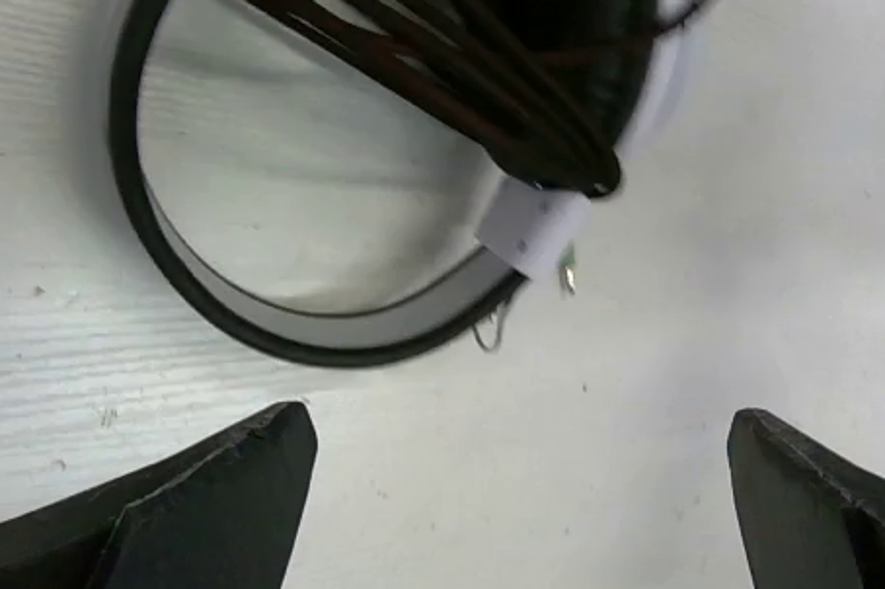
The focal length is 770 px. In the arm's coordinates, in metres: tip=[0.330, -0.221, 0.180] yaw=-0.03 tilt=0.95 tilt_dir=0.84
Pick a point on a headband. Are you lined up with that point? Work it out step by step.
Headband: pixel (268, 303)
Spot straight below the gripper: (256, 327)
Offset right in the image ~ 0.014 m
Offset up in the image ~ 0.003 m
Image right, in the arm's axes = (cos(yaw), sin(yaw)) = (cos(-0.03), sin(-0.03)) = (1.000, -0.030)
Image up, in the arm's axes = (-sin(yaw), cos(yaw)) = (0.030, 1.000)
Move = offset right * image right + offset up * image up = 0.014 * (1.000, -0.030) + 0.003 * (0.030, 1.000) = (0.014, 0.003) m
Goal = tip + move = (0.330, -0.221) + (0.014, 0.003) = (0.344, -0.218) m
Length of the move = sqrt(0.014**2 + 0.003**2) = 0.014 m
Lined up (within 0.02 m)? 0.014 < 0.02, so yes
